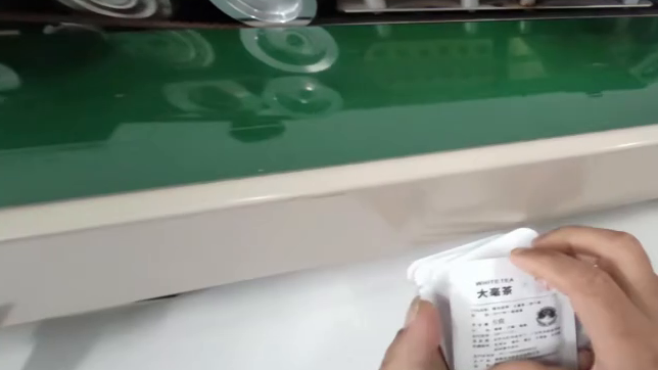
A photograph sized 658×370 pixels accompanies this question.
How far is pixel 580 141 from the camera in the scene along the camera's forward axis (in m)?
0.110

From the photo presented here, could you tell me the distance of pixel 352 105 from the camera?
0.279m

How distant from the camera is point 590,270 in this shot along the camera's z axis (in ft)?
0.350

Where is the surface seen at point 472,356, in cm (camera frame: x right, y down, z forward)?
(6.2, 11.2, 15.5)

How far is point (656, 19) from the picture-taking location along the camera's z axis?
0.164m

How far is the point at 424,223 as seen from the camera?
0.196 meters

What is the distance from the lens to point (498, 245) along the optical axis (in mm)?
158

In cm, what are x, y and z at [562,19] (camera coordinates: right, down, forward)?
(14.6, -16.0, 18.6)

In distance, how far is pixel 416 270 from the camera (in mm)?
178

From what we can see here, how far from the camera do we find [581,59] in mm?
199

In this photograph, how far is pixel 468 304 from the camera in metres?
0.154
